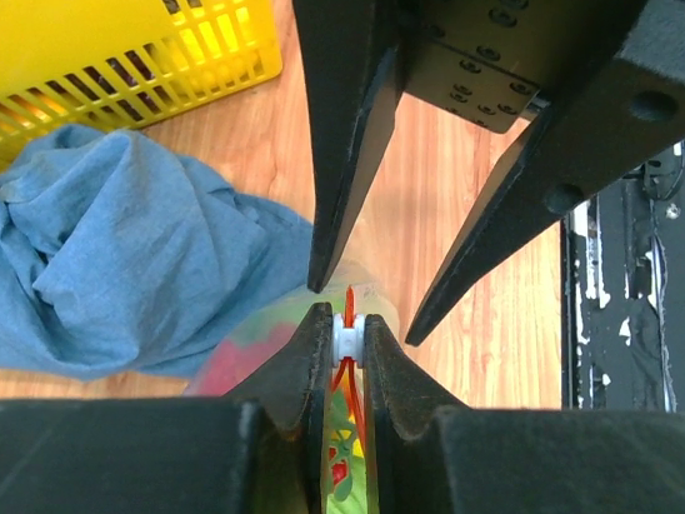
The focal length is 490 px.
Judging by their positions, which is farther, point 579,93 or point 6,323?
point 6,323

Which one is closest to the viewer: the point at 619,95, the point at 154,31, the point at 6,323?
the point at 619,95

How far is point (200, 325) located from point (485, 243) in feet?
0.93

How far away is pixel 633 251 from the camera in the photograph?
0.39m

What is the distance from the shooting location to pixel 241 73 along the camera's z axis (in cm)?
43.7

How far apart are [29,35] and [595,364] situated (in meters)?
0.46

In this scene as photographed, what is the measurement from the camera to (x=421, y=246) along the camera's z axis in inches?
16.22

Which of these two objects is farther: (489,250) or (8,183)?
(8,183)

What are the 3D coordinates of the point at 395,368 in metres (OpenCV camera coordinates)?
(0.011, 0.022, 0.096)

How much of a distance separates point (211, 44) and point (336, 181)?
31.2cm

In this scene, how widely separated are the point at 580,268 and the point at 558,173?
0.32 metres

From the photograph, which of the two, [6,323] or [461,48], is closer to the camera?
[461,48]

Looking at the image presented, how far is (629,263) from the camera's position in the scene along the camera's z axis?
38.8cm

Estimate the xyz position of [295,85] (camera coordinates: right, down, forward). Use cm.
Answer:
(-4.5, -16.3, 46.6)

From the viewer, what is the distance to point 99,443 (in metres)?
0.03

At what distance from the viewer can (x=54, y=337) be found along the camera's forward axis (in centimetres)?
32.9

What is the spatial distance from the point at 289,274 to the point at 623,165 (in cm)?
32.0

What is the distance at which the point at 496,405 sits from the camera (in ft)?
1.22

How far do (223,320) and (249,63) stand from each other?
0.732 ft

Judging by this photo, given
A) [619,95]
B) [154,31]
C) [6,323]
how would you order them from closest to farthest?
[619,95]
[6,323]
[154,31]

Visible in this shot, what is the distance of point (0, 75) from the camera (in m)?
0.34

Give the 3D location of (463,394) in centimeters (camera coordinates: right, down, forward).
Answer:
(9.4, 10.7, 37.8)

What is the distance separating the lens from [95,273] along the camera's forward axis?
29.3 cm
